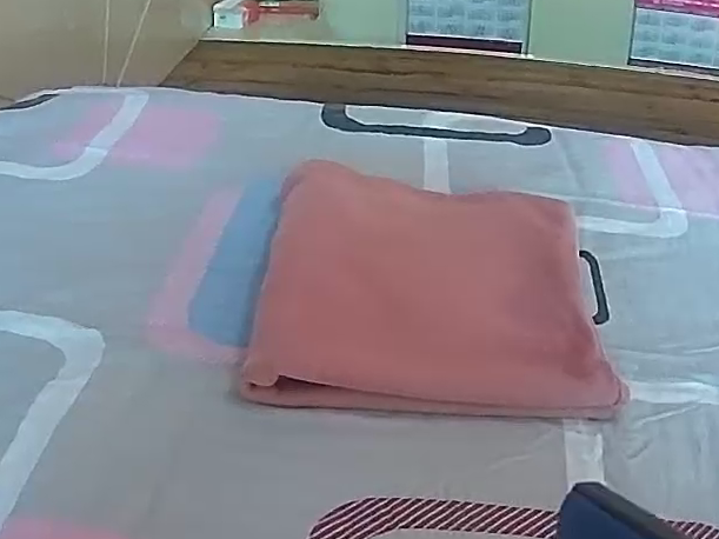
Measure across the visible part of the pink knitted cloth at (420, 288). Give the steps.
Real size ~ 23.4 cm
Endpoints: (264, 281), (582, 297)
Apparent size = sqrt((582 - 264)**2 + (297 - 281)**2) = 318 px
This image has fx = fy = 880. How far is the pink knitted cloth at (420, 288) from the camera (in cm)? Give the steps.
Distance = focal length * real size / apparent size = 880 * 23.4 / 318 = 64.8 cm
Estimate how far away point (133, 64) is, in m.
2.044
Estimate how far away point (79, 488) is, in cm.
49.7
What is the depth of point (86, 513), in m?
0.481
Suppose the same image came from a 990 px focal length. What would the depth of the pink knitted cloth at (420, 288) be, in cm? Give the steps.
Distance = focal length * real size / apparent size = 990 * 23.4 / 318 = 72.8 cm
